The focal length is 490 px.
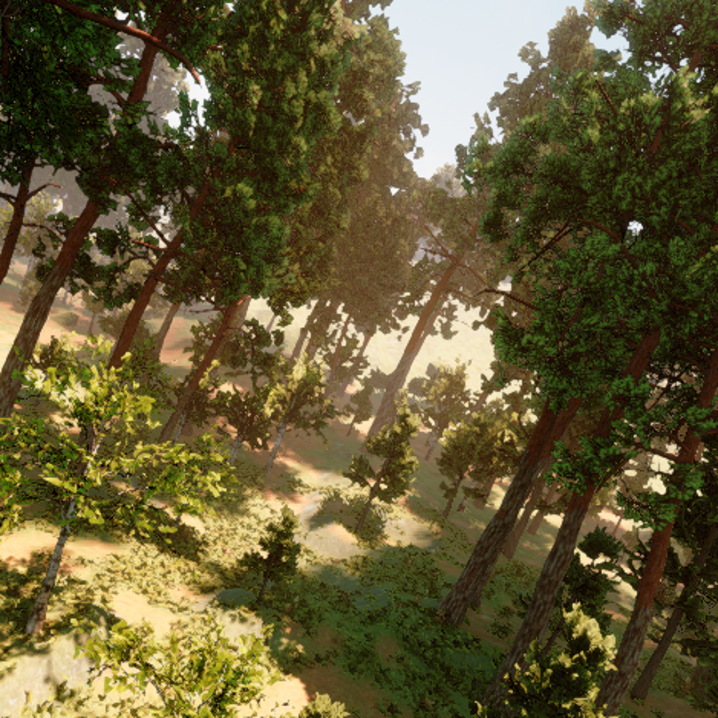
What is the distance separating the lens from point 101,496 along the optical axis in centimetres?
2277

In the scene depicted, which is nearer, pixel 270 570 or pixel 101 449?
pixel 270 570

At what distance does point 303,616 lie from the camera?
17.8 metres

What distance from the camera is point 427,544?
31.8 metres

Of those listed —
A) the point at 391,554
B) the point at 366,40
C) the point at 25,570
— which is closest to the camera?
the point at 25,570

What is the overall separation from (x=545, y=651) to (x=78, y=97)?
29350mm

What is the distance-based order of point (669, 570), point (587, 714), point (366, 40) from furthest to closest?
point (366, 40) > point (669, 570) > point (587, 714)

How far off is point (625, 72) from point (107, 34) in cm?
1854

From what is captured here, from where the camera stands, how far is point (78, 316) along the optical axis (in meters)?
64.6

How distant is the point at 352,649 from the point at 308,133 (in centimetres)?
2009

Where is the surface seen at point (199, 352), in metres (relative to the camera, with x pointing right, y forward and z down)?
(-13.43, 40.75, -0.39)

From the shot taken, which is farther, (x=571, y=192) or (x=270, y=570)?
(x=571, y=192)

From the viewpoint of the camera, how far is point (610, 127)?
16.1 m

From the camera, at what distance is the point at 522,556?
124ft

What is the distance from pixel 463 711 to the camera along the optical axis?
51.5ft

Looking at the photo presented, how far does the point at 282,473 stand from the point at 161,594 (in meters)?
21.8

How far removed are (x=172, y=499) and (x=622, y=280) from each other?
25.6 metres

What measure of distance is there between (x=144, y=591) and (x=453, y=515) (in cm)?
2922

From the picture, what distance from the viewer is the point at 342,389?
2628 inches

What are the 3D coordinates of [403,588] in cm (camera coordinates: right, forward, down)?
(209, 2288, 1104)

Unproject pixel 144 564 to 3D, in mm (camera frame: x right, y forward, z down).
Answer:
(-8433, 18478, 8089)

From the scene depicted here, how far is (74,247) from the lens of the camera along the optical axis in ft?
71.3

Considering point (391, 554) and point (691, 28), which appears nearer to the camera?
point (691, 28)
